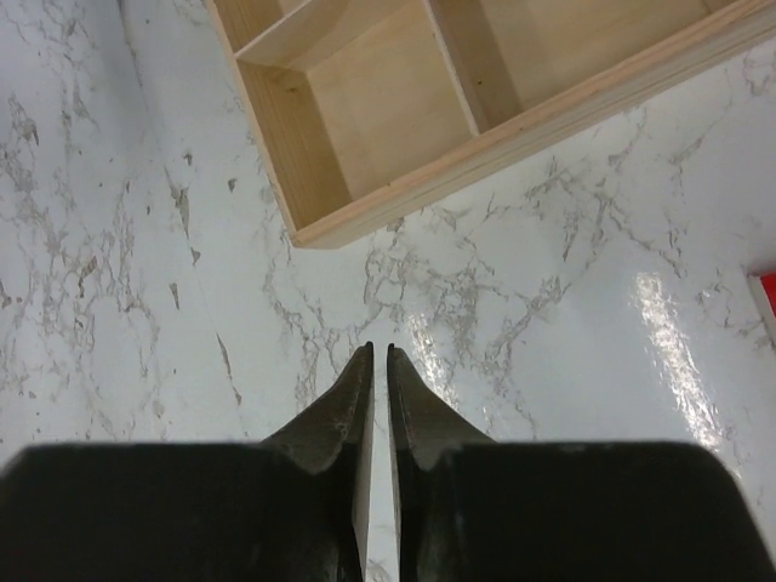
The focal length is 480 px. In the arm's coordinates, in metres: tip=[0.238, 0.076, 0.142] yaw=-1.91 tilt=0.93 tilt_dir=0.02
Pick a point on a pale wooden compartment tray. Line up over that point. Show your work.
Pale wooden compartment tray: at (386, 103)
Where the gripper would land: (478, 325)
Error right in the image: about -0.051 m
Error up in the image: about 0.129 m
Image right, in the arm's axes = (cos(yaw), sin(yaw)) = (cos(-1.91), sin(-1.91)) = (-0.333, -0.943)
Image up, in the arm's axes = (-sin(yaw), cos(yaw)) = (0.943, -0.333)
Move = error right * image right + error up * image up = -0.051 * (-0.333, -0.943) + 0.129 * (0.943, -0.333) = (0.139, 0.005) m
New position = tip + move = (0.238, 0.076) + (0.139, 0.005) = (0.377, 0.081) m
Length of the move = sqrt(0.139^2 + 0.005^2) = 0.139 m
Already lined up (within 0.02 m)? 0.139 >= 0.02, so no
